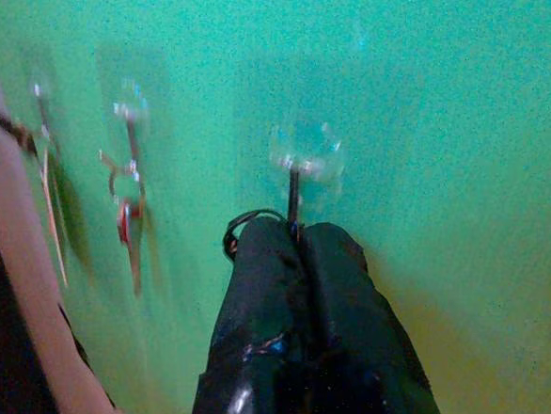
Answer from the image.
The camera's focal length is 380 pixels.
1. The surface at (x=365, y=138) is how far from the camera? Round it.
0.09 m
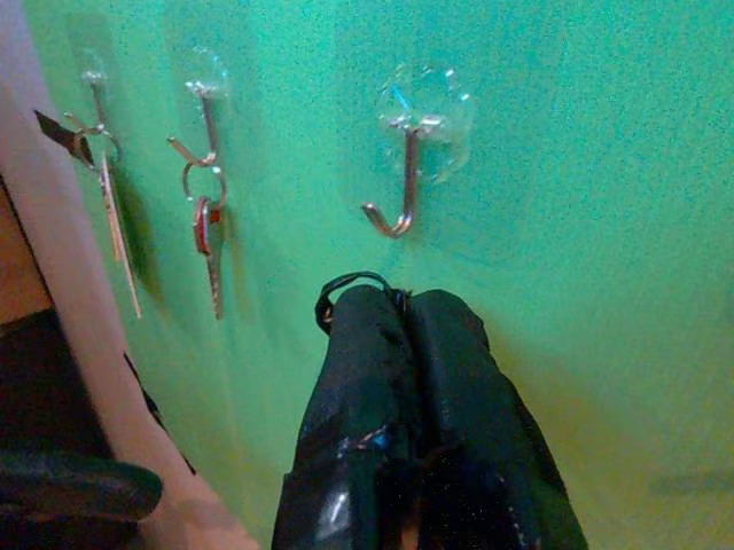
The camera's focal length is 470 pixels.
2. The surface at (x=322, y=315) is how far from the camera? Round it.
0.13 m
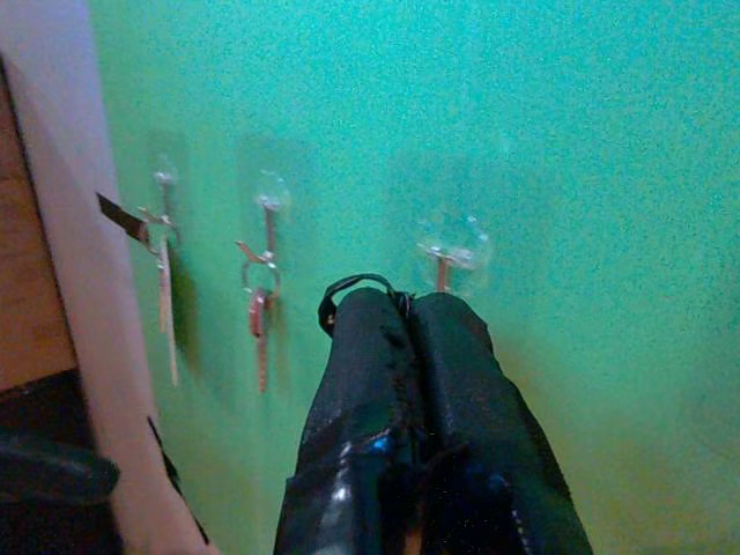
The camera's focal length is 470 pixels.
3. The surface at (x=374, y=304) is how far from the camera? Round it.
0.09 m
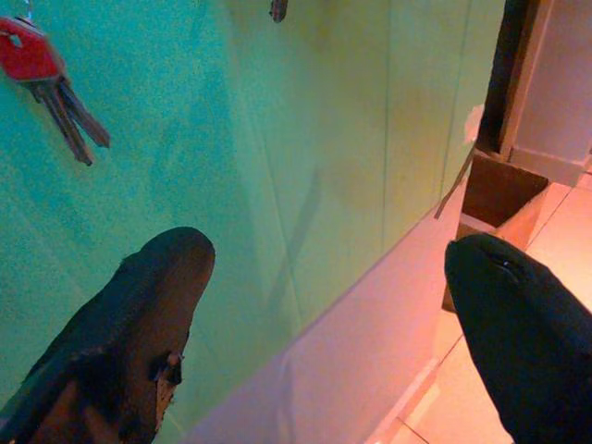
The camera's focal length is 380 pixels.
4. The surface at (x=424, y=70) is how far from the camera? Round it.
0.32 m
